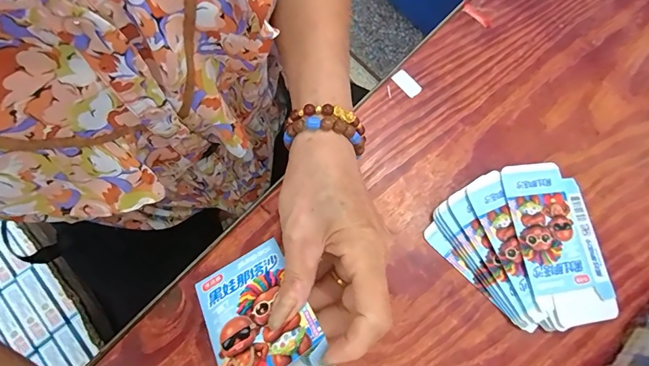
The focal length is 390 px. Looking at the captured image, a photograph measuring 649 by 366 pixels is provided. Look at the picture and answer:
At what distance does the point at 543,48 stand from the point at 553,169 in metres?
0.146

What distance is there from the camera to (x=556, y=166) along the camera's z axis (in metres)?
0.387

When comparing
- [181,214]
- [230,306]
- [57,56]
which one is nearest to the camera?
[57,56]

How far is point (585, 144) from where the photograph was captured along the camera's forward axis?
40.8 cm

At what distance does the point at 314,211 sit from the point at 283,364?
0.293ft

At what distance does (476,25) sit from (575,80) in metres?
0.123

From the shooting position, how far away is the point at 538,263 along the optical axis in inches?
13.90

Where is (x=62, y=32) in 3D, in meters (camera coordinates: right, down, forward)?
(-0.126, -0.072, 0.187)

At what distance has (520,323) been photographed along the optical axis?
356 mm

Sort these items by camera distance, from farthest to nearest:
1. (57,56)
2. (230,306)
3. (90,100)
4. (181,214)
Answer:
(181,214) → (230,306) → (90,100) → (57,56)

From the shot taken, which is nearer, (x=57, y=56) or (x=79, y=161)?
(x=57, y=56)

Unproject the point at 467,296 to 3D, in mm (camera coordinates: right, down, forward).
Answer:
(135, 107, 370)

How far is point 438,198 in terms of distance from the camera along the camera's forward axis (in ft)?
1.277

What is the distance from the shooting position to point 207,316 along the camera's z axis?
0.260 metres

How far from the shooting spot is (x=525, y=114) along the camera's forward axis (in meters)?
0.417

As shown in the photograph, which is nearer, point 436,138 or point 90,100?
point 90,100

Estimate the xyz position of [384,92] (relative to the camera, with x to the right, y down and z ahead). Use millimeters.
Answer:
(64, -97, 420)

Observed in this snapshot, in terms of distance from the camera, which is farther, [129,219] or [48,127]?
[129,219]

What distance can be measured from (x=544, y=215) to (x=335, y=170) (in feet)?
0.796

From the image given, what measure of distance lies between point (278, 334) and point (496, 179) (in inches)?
10.15

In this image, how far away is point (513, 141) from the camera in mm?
406

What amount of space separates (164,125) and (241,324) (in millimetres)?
143

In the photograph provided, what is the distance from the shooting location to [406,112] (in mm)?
414
